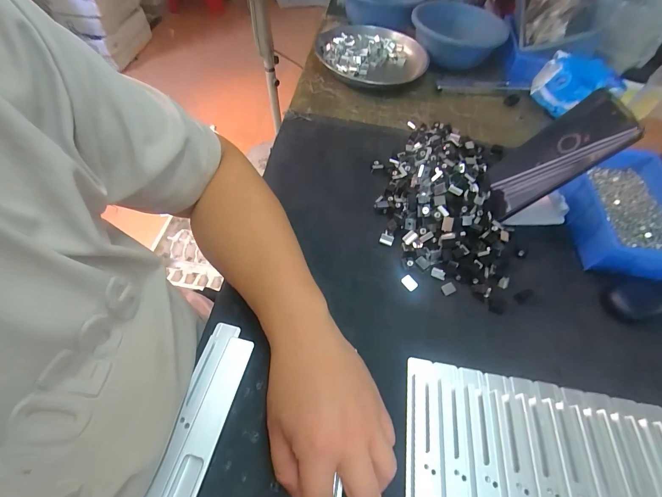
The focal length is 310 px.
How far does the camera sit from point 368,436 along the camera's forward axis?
239mm

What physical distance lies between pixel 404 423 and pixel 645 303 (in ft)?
1.067

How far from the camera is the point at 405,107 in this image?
60.0 cm

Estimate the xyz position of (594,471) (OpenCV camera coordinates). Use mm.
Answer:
(231, 196, 275)

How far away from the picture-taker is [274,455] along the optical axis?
0.817 feet

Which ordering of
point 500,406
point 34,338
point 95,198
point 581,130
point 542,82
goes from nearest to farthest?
point 34,338
point 95,198
point 500,406
point 581,130
point 542,82

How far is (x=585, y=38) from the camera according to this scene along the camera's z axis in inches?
23.87

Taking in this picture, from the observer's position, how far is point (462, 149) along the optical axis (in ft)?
1.680

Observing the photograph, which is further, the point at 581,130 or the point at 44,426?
the point at 581,130

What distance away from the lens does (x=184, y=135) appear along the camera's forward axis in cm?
28.7

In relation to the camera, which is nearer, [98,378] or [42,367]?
[42,367]

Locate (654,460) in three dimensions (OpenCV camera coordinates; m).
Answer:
(0.294, 0.192, 0.285)

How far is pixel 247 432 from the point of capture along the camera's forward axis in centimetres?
27.9

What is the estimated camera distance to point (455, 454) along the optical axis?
27.0cm

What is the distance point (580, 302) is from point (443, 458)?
0.264m

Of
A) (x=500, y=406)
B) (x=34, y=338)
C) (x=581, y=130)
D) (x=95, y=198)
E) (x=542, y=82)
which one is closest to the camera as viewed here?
(x=34, y=338)

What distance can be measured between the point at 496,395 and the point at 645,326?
0.233 meters

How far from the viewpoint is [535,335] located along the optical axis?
355 mm

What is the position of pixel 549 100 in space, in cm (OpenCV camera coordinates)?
(42.4, -28.6, 60.7)

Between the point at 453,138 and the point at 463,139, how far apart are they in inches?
0.66

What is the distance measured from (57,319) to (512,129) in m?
0.688

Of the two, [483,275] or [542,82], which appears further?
[542,82]
